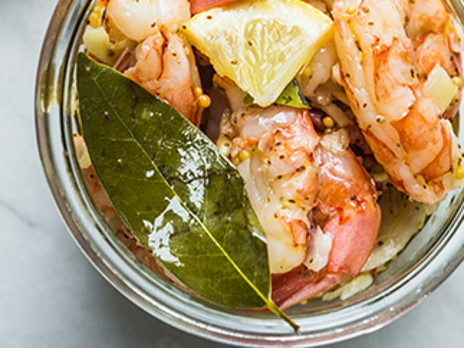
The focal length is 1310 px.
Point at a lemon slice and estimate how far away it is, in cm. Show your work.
Location: (260, 42)
Endpoints: (193, 43), (331, 36)
Span in the image = √((331 - 193)² + (43 - 36)²) = 138 px
Actual span ≈ 3.0 cm
Depth = focal length · actual span / span in the image = 1310 · 3.0 / 138 = 28.5 cm
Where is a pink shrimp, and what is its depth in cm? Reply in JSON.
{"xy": [392, 88], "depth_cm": 27.8}
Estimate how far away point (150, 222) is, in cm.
29.0
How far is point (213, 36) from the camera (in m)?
0.285
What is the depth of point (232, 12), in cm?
28.8
